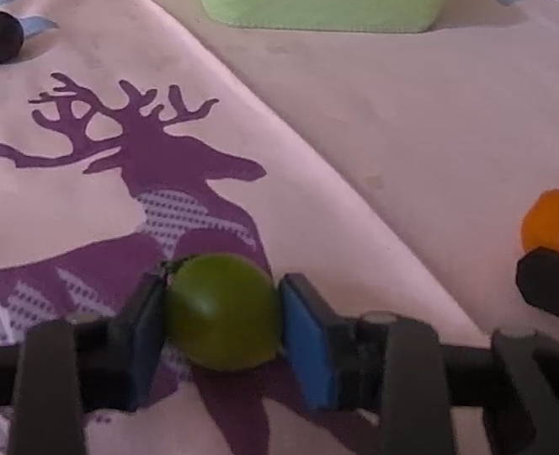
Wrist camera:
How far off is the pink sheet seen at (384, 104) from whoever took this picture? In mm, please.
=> 267 millimeters
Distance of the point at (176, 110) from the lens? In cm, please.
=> 24 centimeters
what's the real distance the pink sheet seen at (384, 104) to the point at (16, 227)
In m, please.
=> 0.16 meters
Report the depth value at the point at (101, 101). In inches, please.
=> 9 inches
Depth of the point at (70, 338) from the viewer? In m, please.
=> 0.10 meters
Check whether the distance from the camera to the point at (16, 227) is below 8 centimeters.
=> no
